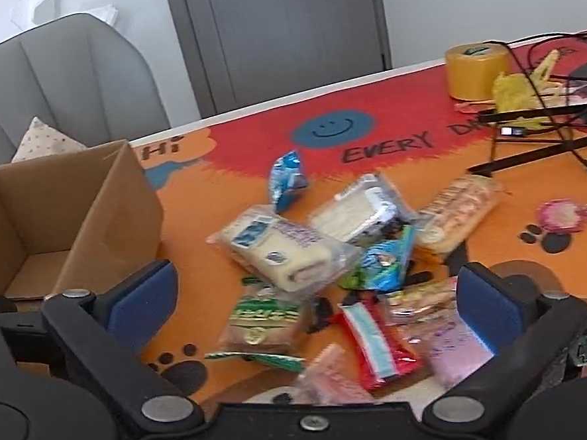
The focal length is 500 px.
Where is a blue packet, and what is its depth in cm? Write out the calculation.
Pixel: (287, 181)
Edge pixels: (278, 159), (293, 202)
Apparent size = sqrt((293 - 278)**2 + (202 - 159)**2) = 46 px
Actual size ~ 4.1 cm
Distance = focal length * actual size / apparent size = 500 * 4.1 / 46 = 44.6 cm
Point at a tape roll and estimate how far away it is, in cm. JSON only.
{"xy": [474, 64], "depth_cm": 54.0}
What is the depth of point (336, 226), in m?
0.354
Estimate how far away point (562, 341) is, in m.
0.071
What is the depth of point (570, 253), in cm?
31.5
